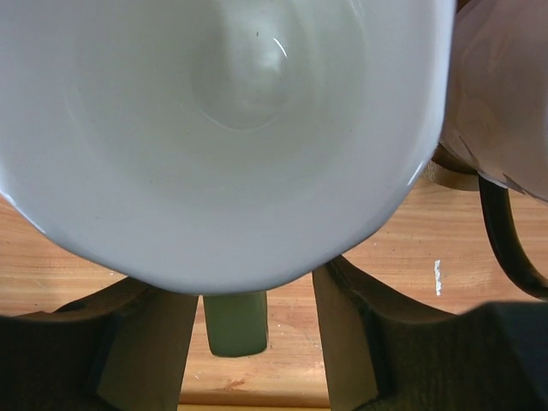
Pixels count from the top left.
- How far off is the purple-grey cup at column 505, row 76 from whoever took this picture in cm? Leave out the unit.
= 9.5
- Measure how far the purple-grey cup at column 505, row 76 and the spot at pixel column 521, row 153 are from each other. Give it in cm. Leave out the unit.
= 2.3
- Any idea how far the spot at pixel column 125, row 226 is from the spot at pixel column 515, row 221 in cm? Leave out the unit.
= 21.3
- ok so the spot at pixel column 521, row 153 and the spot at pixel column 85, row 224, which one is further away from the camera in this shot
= spot at pixel column 521, row 153
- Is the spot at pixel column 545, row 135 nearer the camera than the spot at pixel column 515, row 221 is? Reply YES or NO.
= YES
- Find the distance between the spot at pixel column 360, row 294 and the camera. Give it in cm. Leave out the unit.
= 8.4
